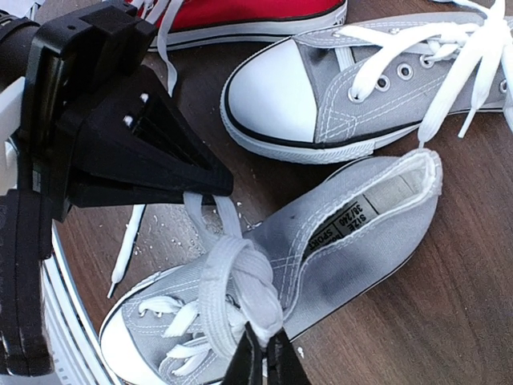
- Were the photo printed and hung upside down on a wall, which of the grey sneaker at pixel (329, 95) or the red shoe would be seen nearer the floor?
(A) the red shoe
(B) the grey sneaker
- A
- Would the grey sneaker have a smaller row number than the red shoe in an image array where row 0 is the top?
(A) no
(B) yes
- A
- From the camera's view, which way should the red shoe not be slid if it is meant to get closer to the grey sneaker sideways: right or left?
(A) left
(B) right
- A
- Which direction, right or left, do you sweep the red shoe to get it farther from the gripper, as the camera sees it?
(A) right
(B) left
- B
